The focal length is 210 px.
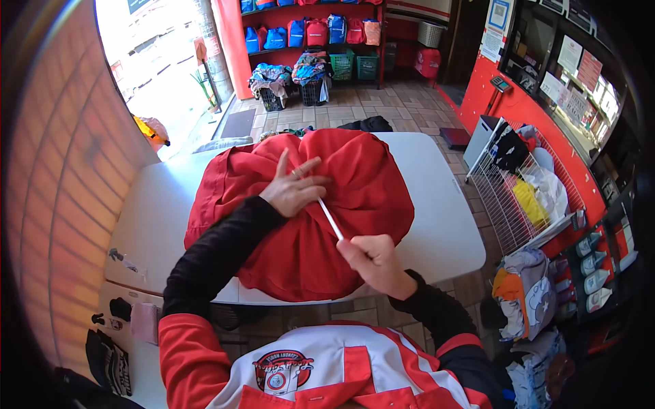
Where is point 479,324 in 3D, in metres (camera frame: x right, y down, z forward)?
(1.103, 0.892, 1.040)

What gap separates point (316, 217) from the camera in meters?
0.367

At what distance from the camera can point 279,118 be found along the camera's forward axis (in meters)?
2.385

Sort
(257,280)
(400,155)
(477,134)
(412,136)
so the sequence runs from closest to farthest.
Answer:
(257,280) < (400,155) < (412,136) < (477,134)

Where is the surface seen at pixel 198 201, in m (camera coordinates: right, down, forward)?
(-0.275, -0.002, 0.384)

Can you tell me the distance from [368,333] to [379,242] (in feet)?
0.422

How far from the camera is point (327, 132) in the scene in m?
0.396

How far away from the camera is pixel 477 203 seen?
1.611m

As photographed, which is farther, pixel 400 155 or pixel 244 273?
pixel 400 155

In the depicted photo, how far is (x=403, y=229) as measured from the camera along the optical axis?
0.389 meters

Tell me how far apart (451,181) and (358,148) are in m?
0.647

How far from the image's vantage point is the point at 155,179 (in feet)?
3.323

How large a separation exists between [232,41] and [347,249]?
3056 millimetres

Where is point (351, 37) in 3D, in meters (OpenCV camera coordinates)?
(0.304, -2.165, 2.092)

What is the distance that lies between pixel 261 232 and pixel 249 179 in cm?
11.8

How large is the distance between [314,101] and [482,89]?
2149mm

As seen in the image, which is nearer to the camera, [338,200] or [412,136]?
[338,200]

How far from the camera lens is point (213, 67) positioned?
2.697 metres

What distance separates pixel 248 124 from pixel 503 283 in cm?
294.9

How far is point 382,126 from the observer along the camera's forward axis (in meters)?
1.292

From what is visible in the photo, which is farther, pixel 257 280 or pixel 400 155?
pixel 400 155

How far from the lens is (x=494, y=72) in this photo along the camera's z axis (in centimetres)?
141.6

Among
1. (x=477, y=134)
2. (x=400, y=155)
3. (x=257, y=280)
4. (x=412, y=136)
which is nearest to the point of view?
(x=257, y=280)
